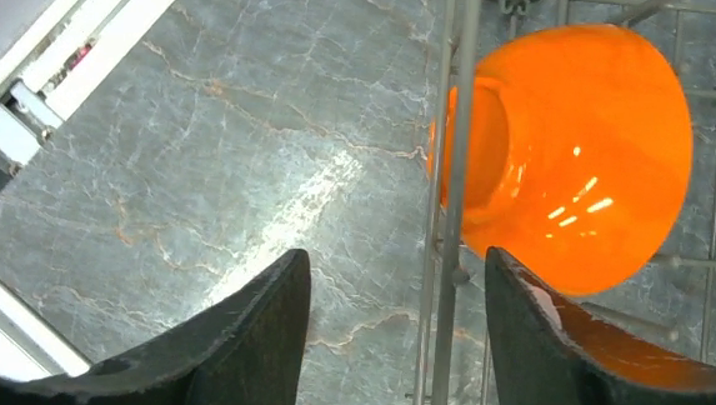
(1) Check: point (224,54) nearer than 20 centimetres to camera? True or false?
Solution: False.
(2) how far between point (491,103) and point (58,5)
Roughly is fine.
Solution: Around 30 centimetres.
(3) i need the depth for point (58,5)
Roughly is fine.
Solution: Around 35 centimetres.
(4) Which one is farther, camera-wise: point (500,130) or point (51,64)?
Solution: Point (51,64).
(5) For point (491,103) and point (176,339), whose distance to the camera is larger?
Solution: Point (491,103).
(6) Find the distance between point (253,366) and the camera. Roughly is fine.
Solution: Around 10 centimetres.
(7) what's the real distance point (500,130) to point (253,366)
Roughly is fine.
Solution: Around 13 centimetres.
